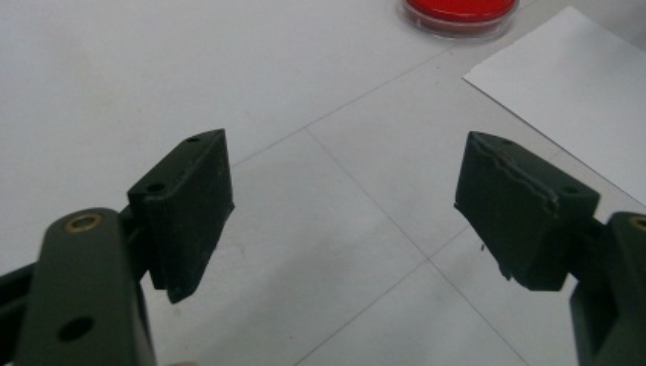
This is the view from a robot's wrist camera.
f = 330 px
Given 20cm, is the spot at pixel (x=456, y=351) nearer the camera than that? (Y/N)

Y.

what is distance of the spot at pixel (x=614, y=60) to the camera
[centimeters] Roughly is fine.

20cm, roughly.

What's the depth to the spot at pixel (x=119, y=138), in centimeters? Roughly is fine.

Roughly 18cm.

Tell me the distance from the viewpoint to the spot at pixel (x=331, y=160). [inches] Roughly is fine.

Approximately 7in.

